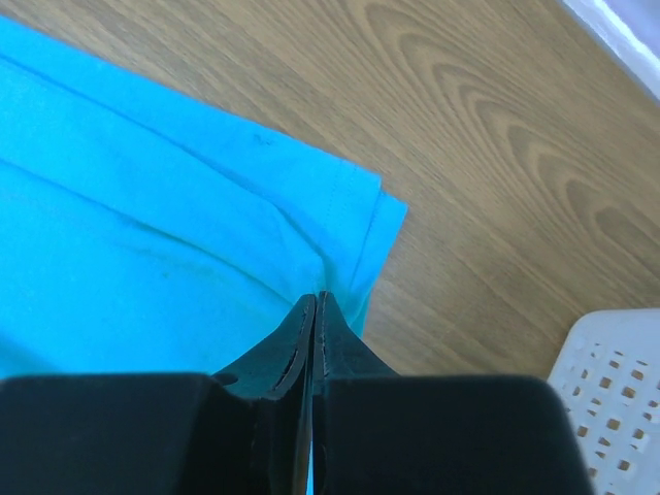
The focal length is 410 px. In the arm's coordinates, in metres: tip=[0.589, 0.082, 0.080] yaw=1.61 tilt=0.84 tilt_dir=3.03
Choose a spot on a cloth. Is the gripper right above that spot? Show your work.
Cloth: pixel (168, 224)
Going straight down, the gripper lands at: (308, 289)
Gap right in the image: about -0.061 m
Gap up in the image: about 0.030 m
Image right, in the arm's axes = (cos(yaw), sin(yaw)) = (cos(1.61), sin(1.61)) = (-0.039, 0.999)
Image up, in the arm's axes = (-sin(yaw), cos(yaw)) = (-0.999, -0.039)
Move = gap right * image right + gap up * image up = -0.061 * (-0.039, 0.999) + 0.030 * (-0.999, -0.039) = (-0.028, -0.062) m
Target = tip + move = (0.589, 0.082) + (-0.028, -0.062) = (0.561, 0.020) m
Distance to move = sqrt((-0.028)^2 + (-0.062)^2) = 0.068 m
Lined up (within 0.02 m)? 0.068 >= 0.02, so no
